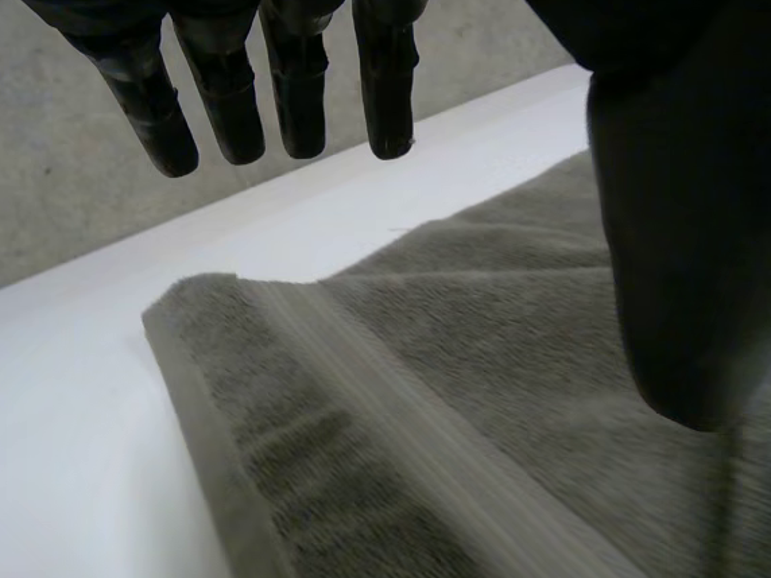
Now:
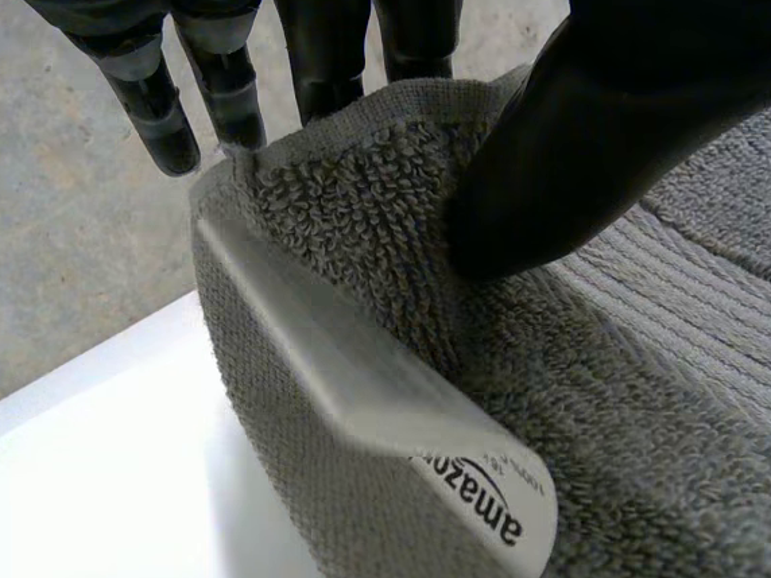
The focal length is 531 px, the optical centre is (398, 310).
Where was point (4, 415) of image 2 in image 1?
out of view
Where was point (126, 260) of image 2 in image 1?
out of view
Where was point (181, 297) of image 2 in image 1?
[23, 279]
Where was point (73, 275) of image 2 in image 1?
out of view
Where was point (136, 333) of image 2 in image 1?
out of view
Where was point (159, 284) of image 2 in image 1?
[2, 267]
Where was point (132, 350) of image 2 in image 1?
out of view
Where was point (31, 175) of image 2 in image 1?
out of view
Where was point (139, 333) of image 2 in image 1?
out of view
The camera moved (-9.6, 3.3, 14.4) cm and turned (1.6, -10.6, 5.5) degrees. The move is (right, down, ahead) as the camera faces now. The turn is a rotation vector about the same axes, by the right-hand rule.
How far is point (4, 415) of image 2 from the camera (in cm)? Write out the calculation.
Same point in image 1: out of view, so can't triangulate
Estimated depth ~ 44.1 cm
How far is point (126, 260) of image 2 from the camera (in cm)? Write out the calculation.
Same point in image 1: out of view, so can't triangulate
Estimated depth ~ 50.1 cm
